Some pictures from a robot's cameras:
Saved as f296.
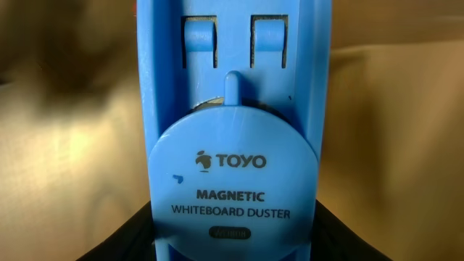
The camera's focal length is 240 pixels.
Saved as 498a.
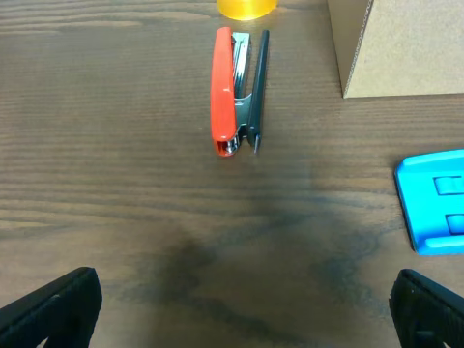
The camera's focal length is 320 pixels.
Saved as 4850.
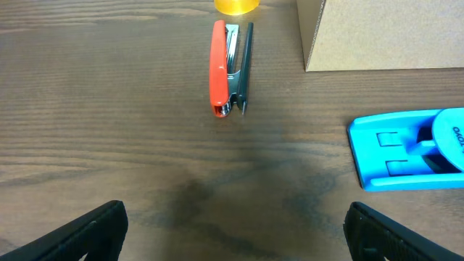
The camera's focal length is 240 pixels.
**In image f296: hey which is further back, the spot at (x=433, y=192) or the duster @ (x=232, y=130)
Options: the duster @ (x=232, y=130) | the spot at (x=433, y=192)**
the spot at (x=433, y=192)

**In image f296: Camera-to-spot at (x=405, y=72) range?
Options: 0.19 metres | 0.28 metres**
0.28 metres

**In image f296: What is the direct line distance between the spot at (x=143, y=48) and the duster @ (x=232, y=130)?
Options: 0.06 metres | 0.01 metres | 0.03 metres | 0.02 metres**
0.03 metres

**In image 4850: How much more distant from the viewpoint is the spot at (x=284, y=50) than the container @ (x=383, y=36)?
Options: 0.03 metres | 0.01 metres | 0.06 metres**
0.06 metres

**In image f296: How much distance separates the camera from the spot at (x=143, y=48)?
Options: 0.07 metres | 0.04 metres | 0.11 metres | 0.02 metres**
0.07 metres

